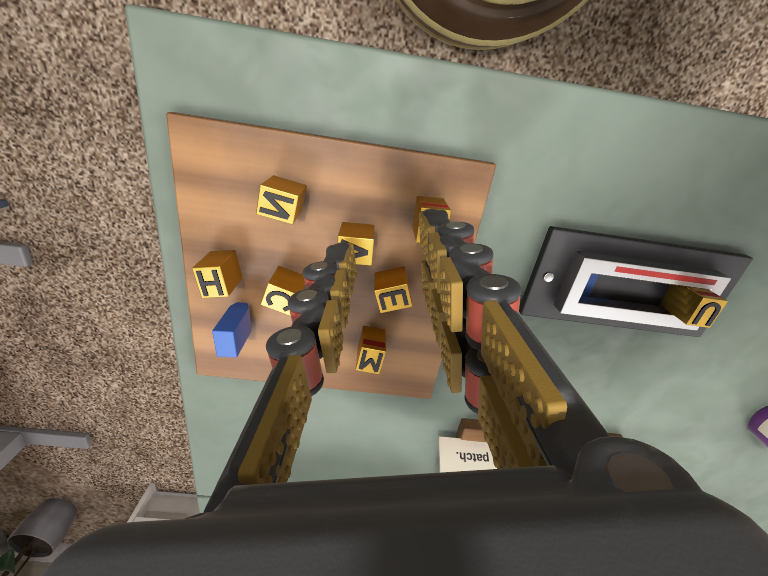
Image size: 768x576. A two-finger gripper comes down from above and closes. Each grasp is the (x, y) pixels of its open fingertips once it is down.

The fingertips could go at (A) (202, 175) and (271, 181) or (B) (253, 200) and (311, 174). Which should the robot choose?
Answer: B

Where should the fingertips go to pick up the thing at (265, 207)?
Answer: [[249, 185], [320, 205]]

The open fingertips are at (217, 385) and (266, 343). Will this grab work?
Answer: No

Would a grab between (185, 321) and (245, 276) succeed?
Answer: No

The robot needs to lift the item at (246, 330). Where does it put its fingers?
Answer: [[215, 319], [264, 321]]

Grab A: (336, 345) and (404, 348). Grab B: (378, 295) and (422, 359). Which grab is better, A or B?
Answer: A

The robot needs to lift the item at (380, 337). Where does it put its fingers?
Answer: [[345, 340], [397, 345]]

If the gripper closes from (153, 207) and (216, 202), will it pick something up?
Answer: No

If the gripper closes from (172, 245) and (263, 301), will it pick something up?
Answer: No

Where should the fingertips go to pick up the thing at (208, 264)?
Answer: [[188, 277], [261, 264]]

